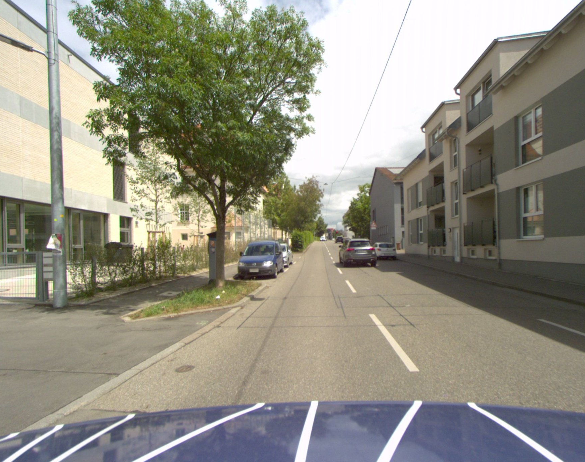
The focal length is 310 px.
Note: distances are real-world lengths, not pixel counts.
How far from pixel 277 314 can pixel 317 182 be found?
32.8 meters

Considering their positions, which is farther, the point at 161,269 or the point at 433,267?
the point at 433,267

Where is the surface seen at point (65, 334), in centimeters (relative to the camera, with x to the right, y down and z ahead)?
(-428, 199, 606)

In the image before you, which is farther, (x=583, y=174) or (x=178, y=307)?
(x=583, y=174)

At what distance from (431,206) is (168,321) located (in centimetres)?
1967

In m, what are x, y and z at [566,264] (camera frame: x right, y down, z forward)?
(8.96, 1.07, 9.26)

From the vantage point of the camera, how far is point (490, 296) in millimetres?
8814

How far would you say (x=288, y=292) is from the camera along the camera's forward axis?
10.5m

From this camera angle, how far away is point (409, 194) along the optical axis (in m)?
27.4

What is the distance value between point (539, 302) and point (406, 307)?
399cm

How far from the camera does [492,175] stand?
628 inches

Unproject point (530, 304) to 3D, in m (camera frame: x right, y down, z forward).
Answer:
(6.57, 2.00, 7.81)

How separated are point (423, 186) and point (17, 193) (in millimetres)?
23701

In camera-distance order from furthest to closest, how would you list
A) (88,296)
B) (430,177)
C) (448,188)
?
(430,177)
(448,188)
(88,296)

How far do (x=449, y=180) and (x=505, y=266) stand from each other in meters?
7.49

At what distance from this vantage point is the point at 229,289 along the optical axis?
963cm

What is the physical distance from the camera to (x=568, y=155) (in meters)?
9.32

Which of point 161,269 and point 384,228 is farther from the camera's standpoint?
point 384,228

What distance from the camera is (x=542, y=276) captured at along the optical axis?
10342 millimetres

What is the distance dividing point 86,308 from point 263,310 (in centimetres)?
442

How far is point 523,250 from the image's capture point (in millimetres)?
11451

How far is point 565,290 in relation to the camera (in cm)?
869

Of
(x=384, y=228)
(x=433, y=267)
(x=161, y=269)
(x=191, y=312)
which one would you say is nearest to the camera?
(x=191, y=312)
